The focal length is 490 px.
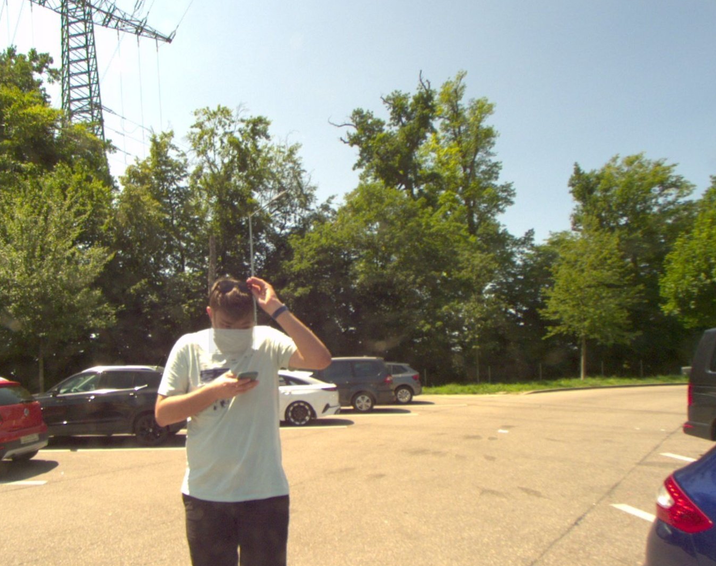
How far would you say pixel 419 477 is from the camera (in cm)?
691

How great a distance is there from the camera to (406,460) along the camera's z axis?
8.06 m

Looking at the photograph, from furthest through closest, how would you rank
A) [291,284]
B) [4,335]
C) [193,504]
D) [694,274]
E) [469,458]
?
[694,274] > [291,284] > [4,335] > [469,458] > [193,504]

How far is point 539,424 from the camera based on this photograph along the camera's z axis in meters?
12.9

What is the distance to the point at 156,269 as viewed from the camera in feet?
83.3

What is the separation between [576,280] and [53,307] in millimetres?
25733

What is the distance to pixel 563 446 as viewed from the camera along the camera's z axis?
959 cm

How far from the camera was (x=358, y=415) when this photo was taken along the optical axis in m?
14.5

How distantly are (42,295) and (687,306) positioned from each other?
31.5m

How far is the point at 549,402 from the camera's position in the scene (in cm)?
1879

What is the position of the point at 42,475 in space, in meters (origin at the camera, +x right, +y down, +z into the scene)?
(-4.95, 2.97, 6.47)

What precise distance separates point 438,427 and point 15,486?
9.36 meters

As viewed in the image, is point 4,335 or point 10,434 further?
point 4,335

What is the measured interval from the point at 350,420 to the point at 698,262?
24381 millimetres

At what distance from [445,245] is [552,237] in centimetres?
1814

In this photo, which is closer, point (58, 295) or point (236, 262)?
point (58, 295)

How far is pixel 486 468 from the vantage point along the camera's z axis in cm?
778

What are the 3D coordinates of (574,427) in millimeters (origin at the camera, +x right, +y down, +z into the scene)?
(4930, 3452, 12354)

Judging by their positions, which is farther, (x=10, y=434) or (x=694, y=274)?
(x=694, y=274)

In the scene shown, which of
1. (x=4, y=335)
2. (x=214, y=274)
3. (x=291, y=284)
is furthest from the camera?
(x=291, y=284)

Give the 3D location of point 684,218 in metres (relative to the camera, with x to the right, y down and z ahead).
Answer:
(26.87, -4.80, 50.24)

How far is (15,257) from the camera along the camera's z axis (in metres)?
15.8

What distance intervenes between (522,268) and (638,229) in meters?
11.5
